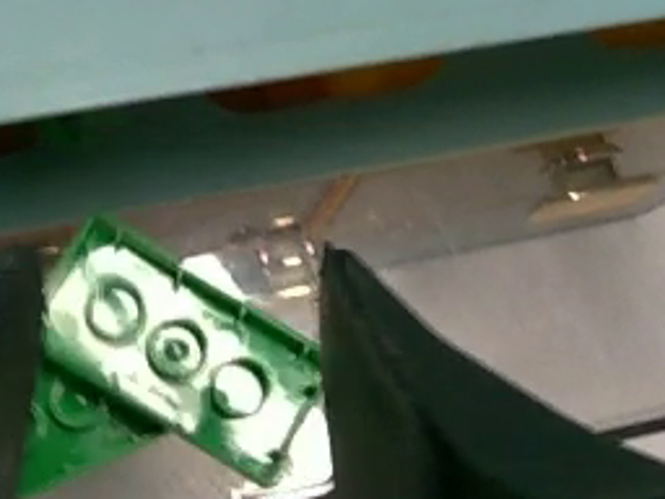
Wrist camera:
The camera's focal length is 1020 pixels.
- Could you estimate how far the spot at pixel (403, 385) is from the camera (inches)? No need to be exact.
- about 4 inches
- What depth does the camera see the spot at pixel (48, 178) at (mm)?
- about 242 millimeters
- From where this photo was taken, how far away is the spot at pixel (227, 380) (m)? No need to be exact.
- about 0.22 meters
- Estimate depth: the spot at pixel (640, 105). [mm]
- about 276 millimeters
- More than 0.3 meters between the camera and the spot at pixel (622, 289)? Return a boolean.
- true
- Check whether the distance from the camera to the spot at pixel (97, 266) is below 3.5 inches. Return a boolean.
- false
